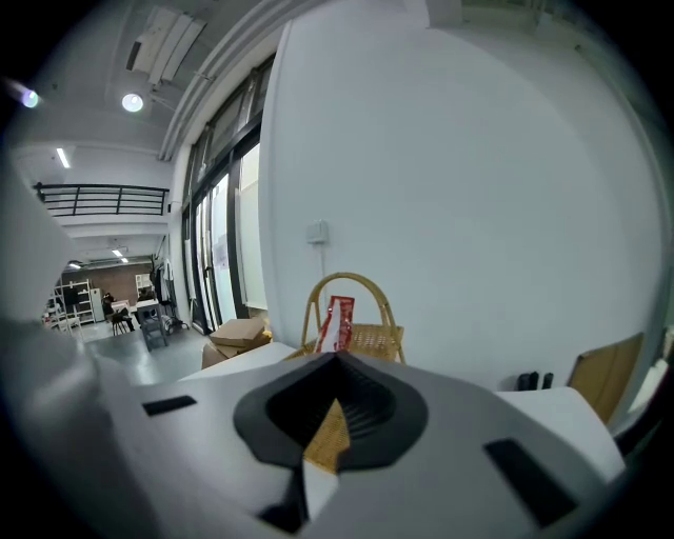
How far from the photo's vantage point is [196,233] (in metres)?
2.198

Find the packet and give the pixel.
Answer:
(337,320)

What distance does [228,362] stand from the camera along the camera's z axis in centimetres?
54.4

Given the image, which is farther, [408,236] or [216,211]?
[216,211]

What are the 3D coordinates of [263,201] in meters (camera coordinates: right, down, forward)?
(-0.404, -0.381, 0.766)

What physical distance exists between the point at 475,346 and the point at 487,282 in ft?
0.704

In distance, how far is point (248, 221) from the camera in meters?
1.424

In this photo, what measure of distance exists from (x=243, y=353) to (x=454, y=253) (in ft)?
3.049

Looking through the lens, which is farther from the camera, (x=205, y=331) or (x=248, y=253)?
(x=205, y=331)

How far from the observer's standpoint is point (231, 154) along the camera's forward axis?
1379mm

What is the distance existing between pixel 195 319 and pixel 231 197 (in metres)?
3.006

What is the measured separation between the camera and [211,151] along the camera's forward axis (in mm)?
2087

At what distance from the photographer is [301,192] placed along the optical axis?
2.172ft

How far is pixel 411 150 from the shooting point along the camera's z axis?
1.430 ft

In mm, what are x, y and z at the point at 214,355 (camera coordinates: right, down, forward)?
(-687, 455, 684)

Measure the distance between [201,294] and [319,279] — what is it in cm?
289.4

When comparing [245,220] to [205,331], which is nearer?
[245,220]

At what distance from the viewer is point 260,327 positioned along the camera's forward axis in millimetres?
787
